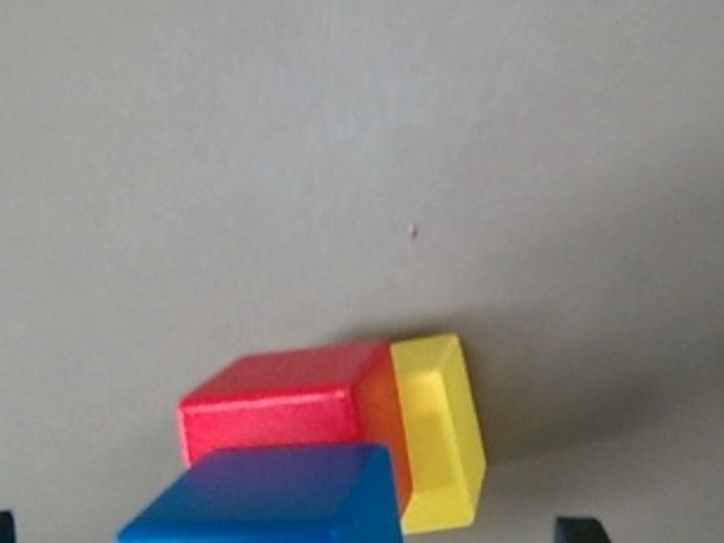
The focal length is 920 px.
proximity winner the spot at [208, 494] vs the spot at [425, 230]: The spot at [208, 494]
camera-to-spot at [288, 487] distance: 8.0 inches
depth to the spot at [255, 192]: 13.0 inches
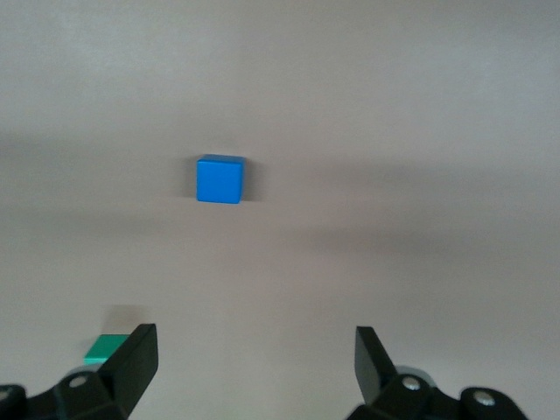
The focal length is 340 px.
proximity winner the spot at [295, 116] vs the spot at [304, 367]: The spot at [295, 116]
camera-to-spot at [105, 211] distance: 17.7 inches
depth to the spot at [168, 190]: 17.5 inches
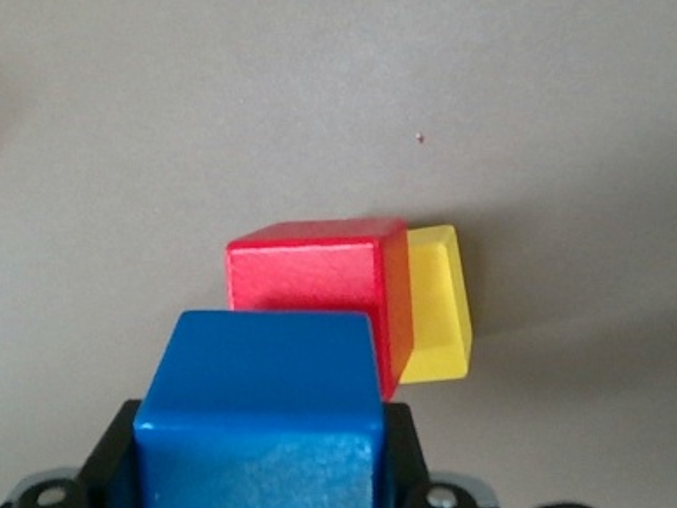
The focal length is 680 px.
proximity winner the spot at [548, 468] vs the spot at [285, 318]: The spot at [285, 318]
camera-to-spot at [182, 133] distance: 12.1 inches
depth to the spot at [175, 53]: 11.9 inches
